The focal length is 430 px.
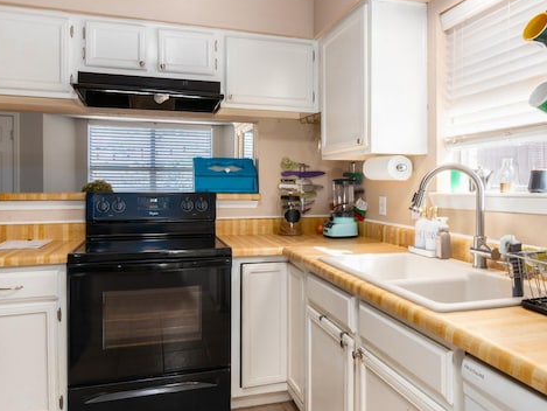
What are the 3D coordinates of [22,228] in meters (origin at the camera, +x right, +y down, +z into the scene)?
(-1.40, 0.13, 2.45)

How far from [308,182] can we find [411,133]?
2.99 ft

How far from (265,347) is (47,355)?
3.35 ft

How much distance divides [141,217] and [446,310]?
1800 mm

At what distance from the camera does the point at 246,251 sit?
7.18 feet

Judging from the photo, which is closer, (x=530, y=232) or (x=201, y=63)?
(x=530, y=232)

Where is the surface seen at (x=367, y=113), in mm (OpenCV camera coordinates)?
(456, -441, 2053)

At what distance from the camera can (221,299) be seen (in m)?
2.14

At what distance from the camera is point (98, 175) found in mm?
2592

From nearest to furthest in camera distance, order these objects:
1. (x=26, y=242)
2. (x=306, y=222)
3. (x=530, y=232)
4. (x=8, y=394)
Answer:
1. (x=530, y=232)
2. (x=8, y=394)
3. (x=26, y=242)
4. (x=306, y=222)

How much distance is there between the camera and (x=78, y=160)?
2.57 meters

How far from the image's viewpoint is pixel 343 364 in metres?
1.62

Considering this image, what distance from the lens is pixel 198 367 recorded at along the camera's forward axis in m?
2.14

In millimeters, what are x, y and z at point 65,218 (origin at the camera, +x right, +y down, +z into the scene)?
(-1191, 75, 2517)

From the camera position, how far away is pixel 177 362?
211cm

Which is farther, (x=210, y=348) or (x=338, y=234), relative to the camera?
(x=338, y=234)

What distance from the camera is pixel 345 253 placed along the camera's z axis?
2023 mm

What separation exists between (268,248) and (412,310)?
1.16 m

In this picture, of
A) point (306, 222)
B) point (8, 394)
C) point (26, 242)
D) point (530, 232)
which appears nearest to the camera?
point (530, 232)

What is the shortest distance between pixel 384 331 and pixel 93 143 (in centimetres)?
204

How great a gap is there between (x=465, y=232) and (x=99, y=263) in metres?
1.63

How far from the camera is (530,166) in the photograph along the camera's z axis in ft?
5.36

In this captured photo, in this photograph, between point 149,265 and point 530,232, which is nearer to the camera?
point 530,232
